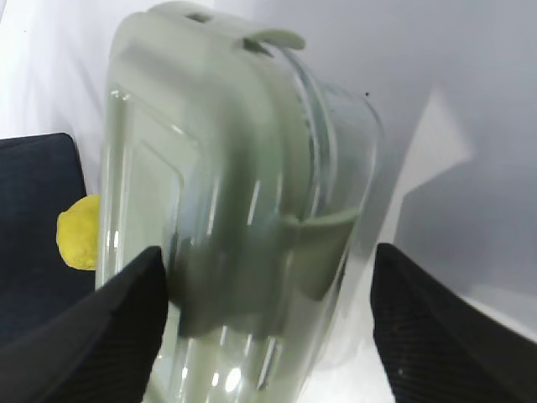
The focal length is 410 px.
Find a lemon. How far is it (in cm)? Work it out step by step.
Location: (77, 233)
Edges: (77, 201), (77, 269)
Apparent span = 269 − 201 = 68 px
Real span ≈ 4.7 cm
Depth = focal length × real span / apparent span = 410 × 4.7 / 68 = 28.3 cm
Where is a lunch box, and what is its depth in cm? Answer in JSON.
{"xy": [235, 210], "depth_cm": 9.0}
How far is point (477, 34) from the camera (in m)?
0.10
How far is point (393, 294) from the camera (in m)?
0.10
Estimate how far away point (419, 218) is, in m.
0.12
